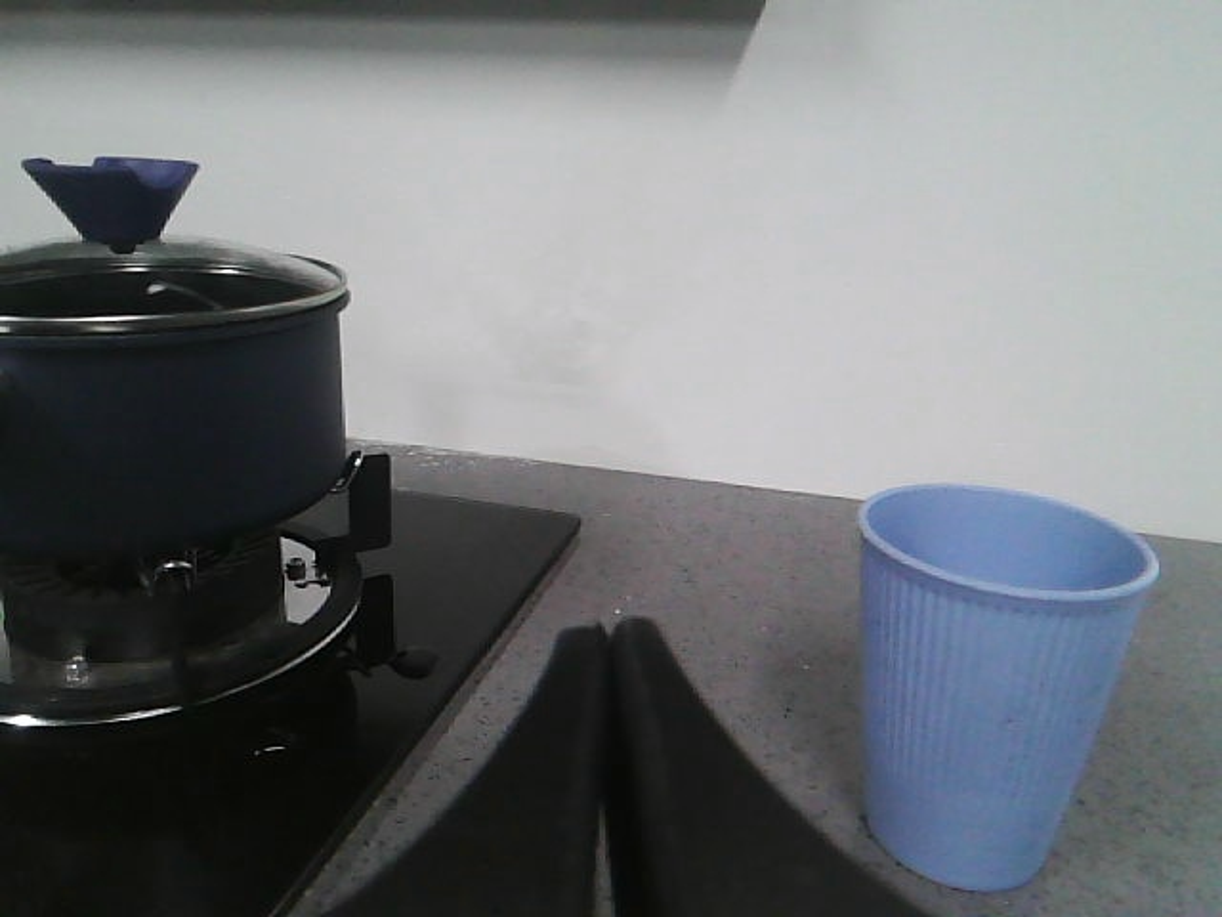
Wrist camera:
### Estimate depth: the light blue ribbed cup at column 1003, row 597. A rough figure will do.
It's 24 centimetres away.

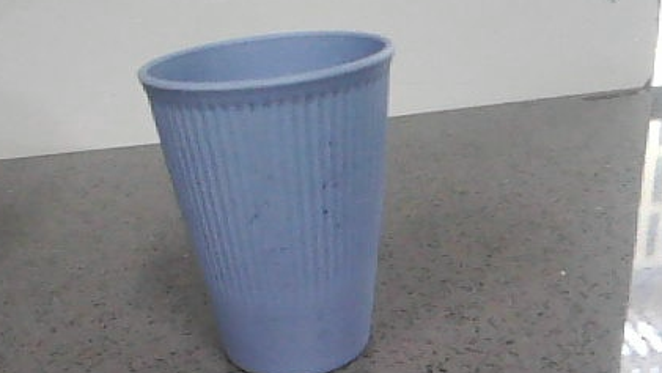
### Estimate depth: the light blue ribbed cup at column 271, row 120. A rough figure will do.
It's 22 centimetres away.

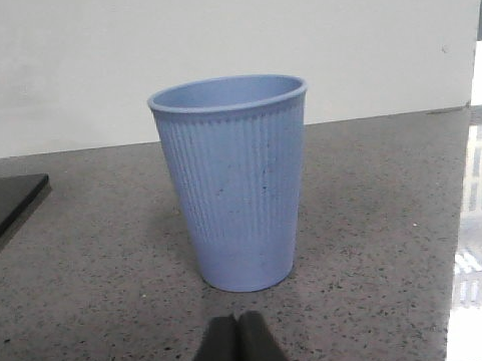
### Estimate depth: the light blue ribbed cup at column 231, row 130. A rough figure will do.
It's 22 centimetres away.

